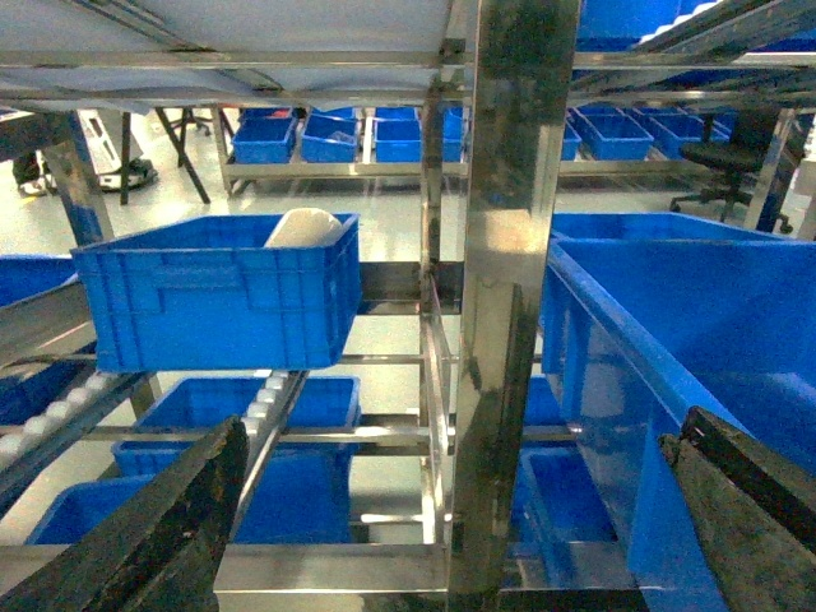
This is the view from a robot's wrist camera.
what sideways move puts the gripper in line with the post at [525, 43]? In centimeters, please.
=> For the post at [525, 43]: 3.0 centimeters to the right.
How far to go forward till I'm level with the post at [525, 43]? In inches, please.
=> It's 5.6 inches.
